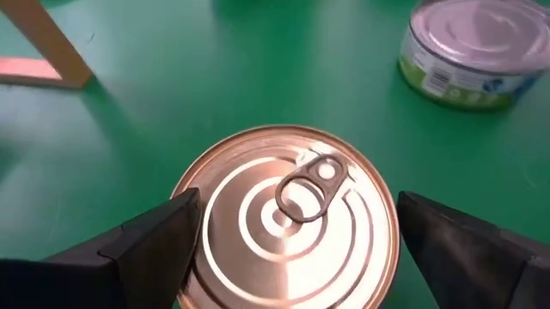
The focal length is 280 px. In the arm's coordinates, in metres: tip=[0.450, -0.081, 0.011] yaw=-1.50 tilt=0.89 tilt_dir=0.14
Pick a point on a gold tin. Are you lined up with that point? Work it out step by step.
Gold tin: at (288, 215)
Spot straight below the gripper: (302, 205)
Gap right in the image ≈ -0.006 m
Gap up in the image ≈ -0.008 m
Image right, in the arm's axes = (cos(yaw), sin(yaw)) = (cos(-1.50), sin(-1.50)) = (0.071, -0.997)
Image up, in the arm's axes = (-sin(yaw), cos(yaw)) = (0.997, 0.071)
Move = gap right × image right + gap up × image up = -0.006 × (0.071, -0.997) + (-0.008) × (0.997, 0.071) = (-0.008, 0.005) m
Target = tip + move = (0.450, -0.081) + (-0.008, 0.005) = (0.442, -0.076) m
Distance to move = √((-0.008)² + 0.005²) = 0.009 m
Lined up (within 0.02 m)? 0.009 < 0.02, so yes
